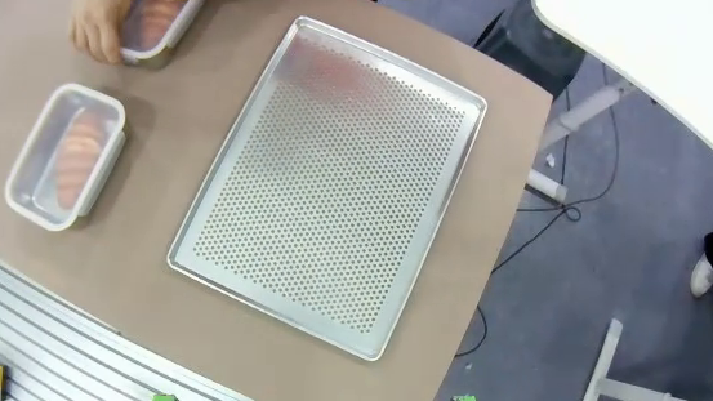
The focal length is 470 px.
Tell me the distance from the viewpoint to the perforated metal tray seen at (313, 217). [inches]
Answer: 24.0 inches
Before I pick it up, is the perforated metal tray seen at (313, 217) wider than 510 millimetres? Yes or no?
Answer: no
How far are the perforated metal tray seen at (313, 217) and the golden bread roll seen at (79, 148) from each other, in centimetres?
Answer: 34.6 centimetres
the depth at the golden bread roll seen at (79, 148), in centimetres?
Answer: 58.2 centimetres
